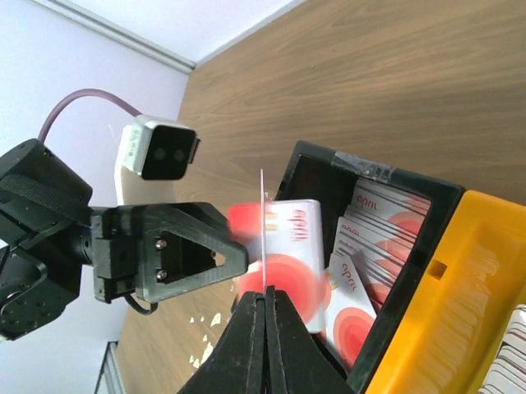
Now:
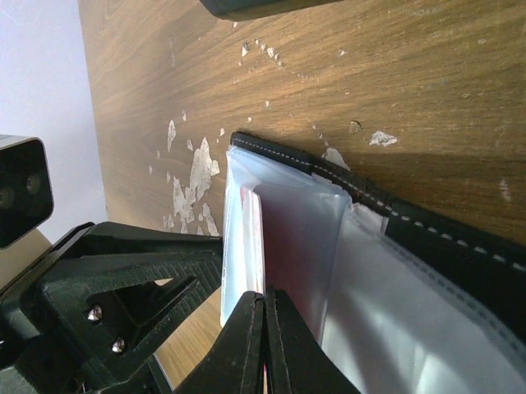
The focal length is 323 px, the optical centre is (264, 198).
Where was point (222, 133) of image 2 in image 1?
hidden
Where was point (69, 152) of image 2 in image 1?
hidden
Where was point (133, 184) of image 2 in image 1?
[171, 312]
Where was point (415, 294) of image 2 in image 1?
out of view
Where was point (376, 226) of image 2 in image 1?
out of view
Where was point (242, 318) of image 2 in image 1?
on the gripper
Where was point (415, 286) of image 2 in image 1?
out of view
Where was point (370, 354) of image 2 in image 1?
out of view
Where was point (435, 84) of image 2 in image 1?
out of view
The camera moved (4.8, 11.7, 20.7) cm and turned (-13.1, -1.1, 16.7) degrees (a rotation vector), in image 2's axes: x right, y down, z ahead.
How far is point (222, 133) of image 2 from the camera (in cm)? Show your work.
Same point in image 1: hidden, so can't triangulate
Depth by eye ≈ 16.8 cm
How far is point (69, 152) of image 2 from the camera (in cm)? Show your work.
Same point in image 1: hidden, so can't triangulate
Depth by eye ≈ 59.0 cm
